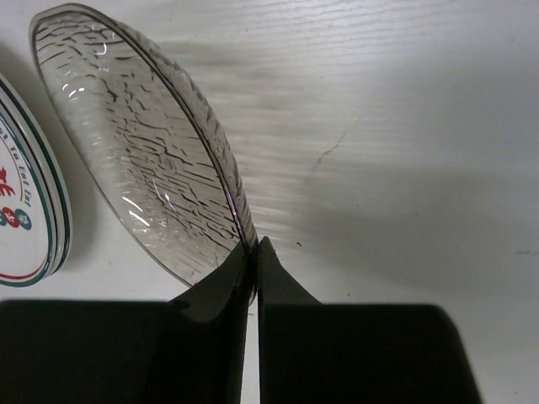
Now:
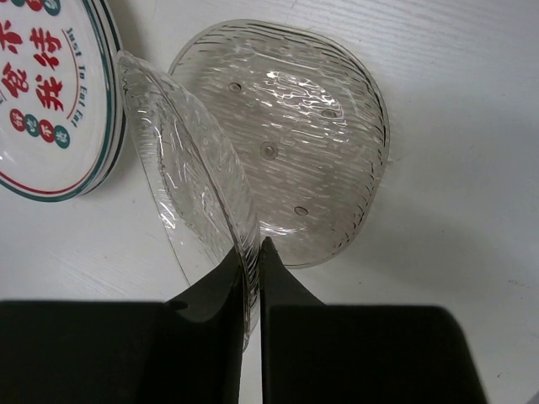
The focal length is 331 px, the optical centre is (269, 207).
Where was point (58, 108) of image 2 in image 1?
[10, 193]
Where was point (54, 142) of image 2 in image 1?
[20, 226]
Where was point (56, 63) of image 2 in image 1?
out of view
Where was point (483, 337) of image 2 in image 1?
[513, 328]
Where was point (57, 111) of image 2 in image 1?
[11, 196]
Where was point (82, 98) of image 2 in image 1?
[24, 178]
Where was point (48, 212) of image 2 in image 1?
[46, 292]
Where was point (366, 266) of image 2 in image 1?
[347, 274]
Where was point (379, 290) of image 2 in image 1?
[371, 298]
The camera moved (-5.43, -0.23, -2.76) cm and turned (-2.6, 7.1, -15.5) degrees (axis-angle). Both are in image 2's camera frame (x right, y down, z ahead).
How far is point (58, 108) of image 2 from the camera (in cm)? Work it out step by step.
Match in image 1: (10, 193)
Lens distortion: small
Without the rotation = (10, 193) rotated by (2.6, -7.1, 15.5) degrees = (-48, 92)
Parallax in x = -48 − 58 = -106 px
Pixels from centre = -48 − 269 = -317 px
Depth = (focal length × move right − pixels from centre × move ahead) ÷ parallax = (331 × (-5.43) − (-317) × (-2.76)) ÷ (-106) = (-1797.33 − 874.92) ÷ (-106) = -2672.25 ÷ (-106) = 25.2 cm
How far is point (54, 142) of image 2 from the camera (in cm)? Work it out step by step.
Match in image 1: (20, 226)
Lens distortion: small
Without the rotation = (20, 226) rotated by (2.6, -7.1, 15.5) degrees = (-45, 132)
Parallax in x = -45 − 54 = -99 px
Pixels from centre = -45 − 269 = -314 px
Depth = (focal length × move right − pixels from centre × move ahead) ÷ parallax = (331 × (-5.43) − (-314) × (-2.76)) ÷ (-99) = (-1797.33 − 866.64) ÷ (-99) = -2663.97 ÷ (-99) = 26.9 cm
